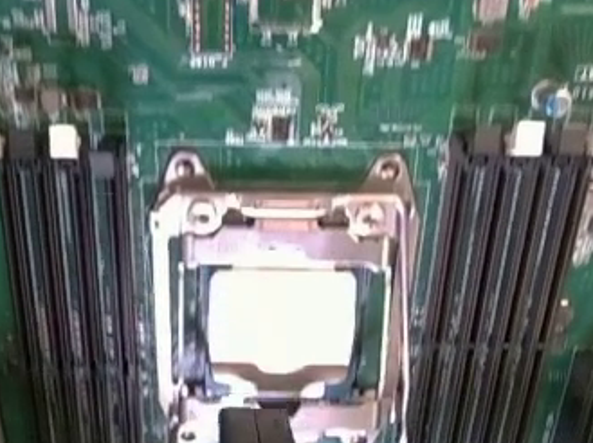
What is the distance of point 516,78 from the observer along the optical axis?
194 mm

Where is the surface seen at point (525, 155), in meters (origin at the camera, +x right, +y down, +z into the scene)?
(0.056, -0.016, 0.184)

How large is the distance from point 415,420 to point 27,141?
0.149 metres

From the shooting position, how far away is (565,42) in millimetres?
191

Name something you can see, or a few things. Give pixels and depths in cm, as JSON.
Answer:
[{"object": "motherboard", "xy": [346, 6], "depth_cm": 18.3}, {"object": "cpu", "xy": [282, 321], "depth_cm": 21.0}, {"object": "socket", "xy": [184, 276], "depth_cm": 20.4}]

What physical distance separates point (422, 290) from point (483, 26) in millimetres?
76

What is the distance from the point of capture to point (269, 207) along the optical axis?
0.198 metres

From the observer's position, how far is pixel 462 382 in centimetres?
22.8

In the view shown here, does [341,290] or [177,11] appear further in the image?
[341,290]

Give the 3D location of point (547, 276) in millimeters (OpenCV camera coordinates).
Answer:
(70, 16, 212)

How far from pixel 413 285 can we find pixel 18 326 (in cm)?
12.0

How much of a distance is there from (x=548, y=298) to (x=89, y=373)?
0.464 ft

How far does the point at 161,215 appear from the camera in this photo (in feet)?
0.648

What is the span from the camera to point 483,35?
18.8cm

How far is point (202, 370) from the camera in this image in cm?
21.7

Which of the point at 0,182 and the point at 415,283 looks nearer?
the point at 0,182

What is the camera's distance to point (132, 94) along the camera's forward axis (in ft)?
0.615

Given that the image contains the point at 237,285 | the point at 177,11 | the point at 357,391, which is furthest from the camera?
the point at 357,391
